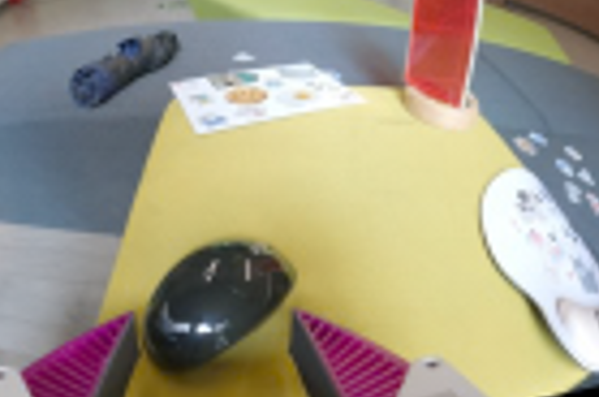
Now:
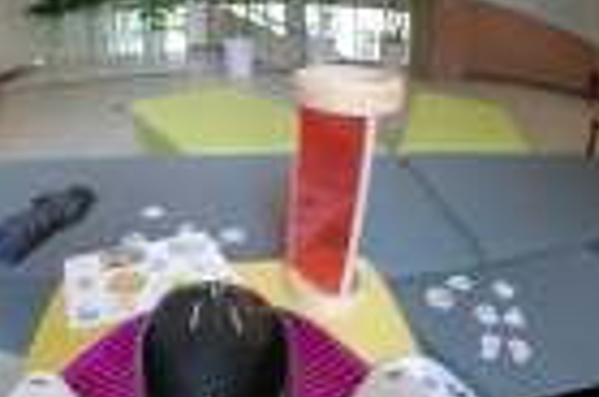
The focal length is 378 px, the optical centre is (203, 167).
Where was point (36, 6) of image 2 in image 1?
out of view
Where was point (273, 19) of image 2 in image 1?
out of view
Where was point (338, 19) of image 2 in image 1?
out of view
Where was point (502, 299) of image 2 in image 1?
[574, 160]
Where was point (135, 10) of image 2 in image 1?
out of view
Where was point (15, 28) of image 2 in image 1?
out of view
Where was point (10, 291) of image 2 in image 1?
[93, 139]
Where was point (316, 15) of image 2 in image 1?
out of view
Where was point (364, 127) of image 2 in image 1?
out of view
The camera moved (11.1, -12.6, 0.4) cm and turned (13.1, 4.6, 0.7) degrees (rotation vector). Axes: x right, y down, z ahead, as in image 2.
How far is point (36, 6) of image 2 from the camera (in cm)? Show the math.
Match in image 1: out of view, so can't triangulate
Estimated depth ≈ 562.6 cm
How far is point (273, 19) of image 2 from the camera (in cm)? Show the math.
Match in image 1: out of view, so can't triangulate
Estimated depth ≈ 456.0 cm
